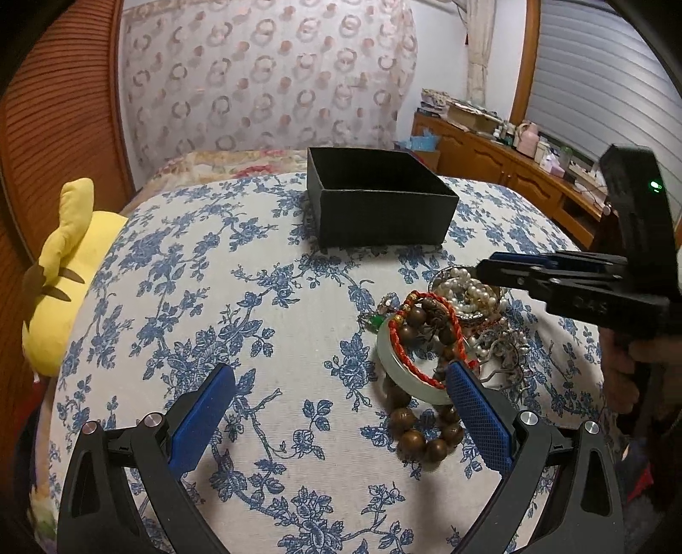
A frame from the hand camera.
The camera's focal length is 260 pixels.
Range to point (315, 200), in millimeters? approximately 229 mm
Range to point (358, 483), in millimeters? approximately 107 mm
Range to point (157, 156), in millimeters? approximately 1507 mm
